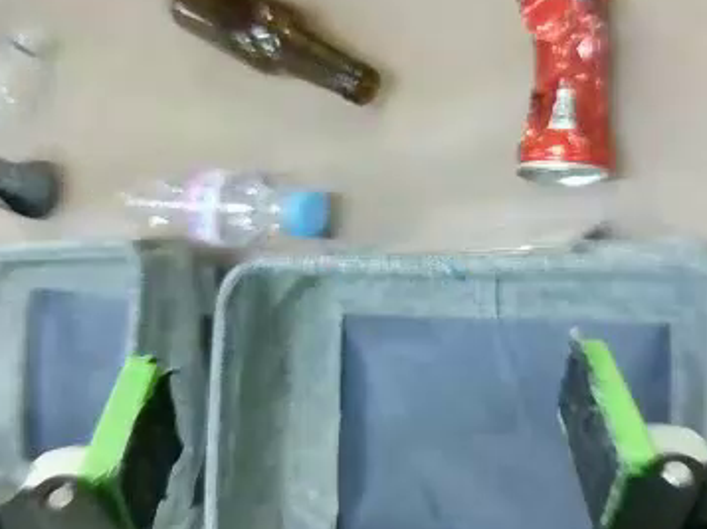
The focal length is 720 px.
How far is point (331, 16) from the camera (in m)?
0.513
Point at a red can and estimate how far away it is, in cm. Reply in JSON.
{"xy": [569, 149], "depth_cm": 35.7}
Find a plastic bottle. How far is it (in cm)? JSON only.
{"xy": [220, 209], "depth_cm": 53.8}
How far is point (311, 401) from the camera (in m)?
0.448
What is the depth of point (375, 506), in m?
0.421
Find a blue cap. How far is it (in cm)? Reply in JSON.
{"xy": [303, 209], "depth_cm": 45.1}
